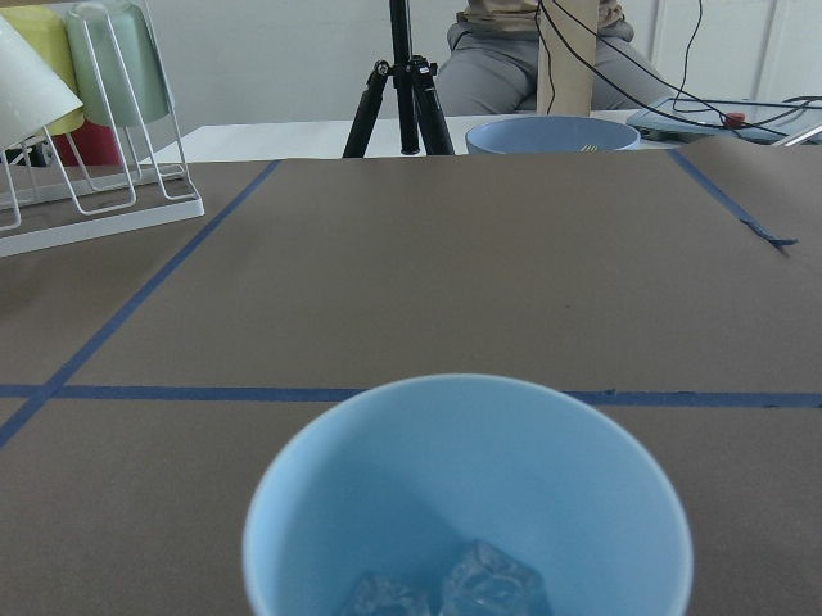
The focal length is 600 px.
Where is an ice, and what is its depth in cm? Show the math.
Location: (380, 596)
Edges: (352, 594), (425, 594)
Size in the image = 425 − 352 = 73 px
Real size ≈ 1.9 cm
Distance = focal length × real size / size in the image = 600 × 1.9 / 73 = 15.6 cm
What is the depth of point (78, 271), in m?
0.414
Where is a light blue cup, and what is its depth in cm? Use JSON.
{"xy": [427, 465], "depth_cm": 14.7}
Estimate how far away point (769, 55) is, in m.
2.254
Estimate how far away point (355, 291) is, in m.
0.366
